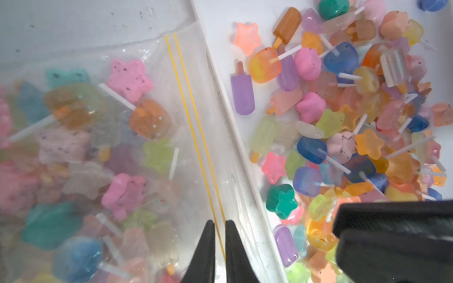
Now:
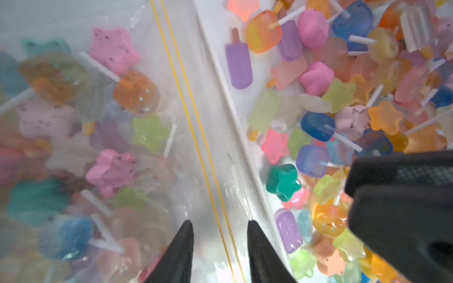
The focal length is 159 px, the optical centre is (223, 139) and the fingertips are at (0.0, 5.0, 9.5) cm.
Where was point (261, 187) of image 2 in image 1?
[261, 205]
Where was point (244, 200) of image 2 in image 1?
[245, 217]
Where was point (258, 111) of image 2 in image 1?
[260, 135]
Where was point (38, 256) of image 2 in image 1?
[49, 278]
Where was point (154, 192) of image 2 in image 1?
[161, 214]
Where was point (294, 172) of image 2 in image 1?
[292, 192]
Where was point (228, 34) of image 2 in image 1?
[233, 65]
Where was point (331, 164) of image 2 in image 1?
[324, 184]
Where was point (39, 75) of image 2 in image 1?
[61, 105]
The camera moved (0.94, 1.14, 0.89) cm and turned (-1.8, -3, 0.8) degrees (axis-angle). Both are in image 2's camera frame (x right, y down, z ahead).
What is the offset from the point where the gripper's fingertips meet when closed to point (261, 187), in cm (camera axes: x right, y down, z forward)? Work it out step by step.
In image 1: (261, 205)
Lens distortion: small, but non-square pixels can throw off triangulation
Depth by eye ≈ 10.8 cm
Right of the camera ≈ 2.6 cm
Down from the camera ≈ 3.1 cm
Offset = (right, down, depth) - fingertips = (2.6, 3.1, 10.8) - (0.0, 5.0, 9.5) = (2.6, -1.9, 1.3) cm
Would closing now pinch that exact spot? no
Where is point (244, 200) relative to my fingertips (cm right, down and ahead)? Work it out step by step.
In image 1: (245, 217)
Lens distortion: small, but non-square pixels can throw off triangulation
Depth by eye ≈ 11.6 cm
Right of the camera ≈ 1.6 cm
Down from the camera ≈ 4.2 cm
Offset = (right, down, depth) - fingertips = (1.6, 4.2, 11.6) - (0.0, 5.0, 9.5) = (1.6, -0.8, 2.1) cm
Would closing now pinch that exact spot? no
